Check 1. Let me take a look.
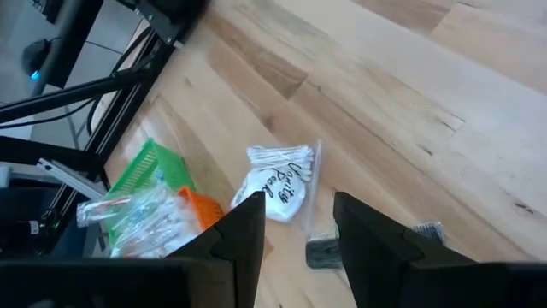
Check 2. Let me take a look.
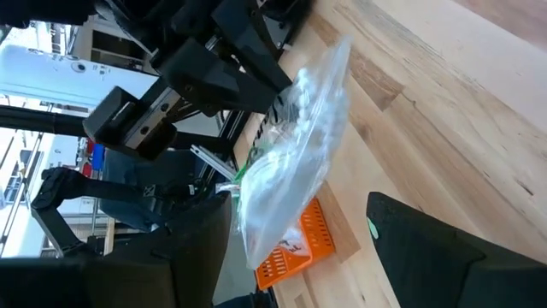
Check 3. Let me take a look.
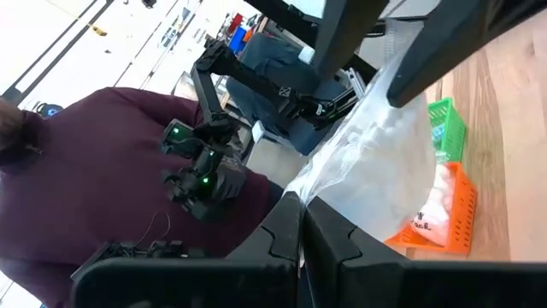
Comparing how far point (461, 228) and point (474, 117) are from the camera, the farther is point (474, 117).
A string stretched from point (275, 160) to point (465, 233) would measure 337.2 centimeters.
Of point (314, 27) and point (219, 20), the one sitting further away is point (219, 20).
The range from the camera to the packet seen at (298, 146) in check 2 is 10.1 centimeters.
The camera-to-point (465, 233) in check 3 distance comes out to 33.1 centimeters.
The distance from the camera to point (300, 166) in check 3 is 293.0 centimeters.
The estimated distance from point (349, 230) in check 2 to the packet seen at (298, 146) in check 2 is 30.7 centimeters.
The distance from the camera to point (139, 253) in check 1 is 31.9 centimeters.
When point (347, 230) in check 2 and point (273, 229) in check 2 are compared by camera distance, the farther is point (347, 230) in check 2.
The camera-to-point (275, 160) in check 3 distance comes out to 369.7 centimeters.
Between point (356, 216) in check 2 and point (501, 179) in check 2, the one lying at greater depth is point (356, 216) in check 2.
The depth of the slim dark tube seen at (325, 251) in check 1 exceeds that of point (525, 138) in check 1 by 7.0 centimeters.
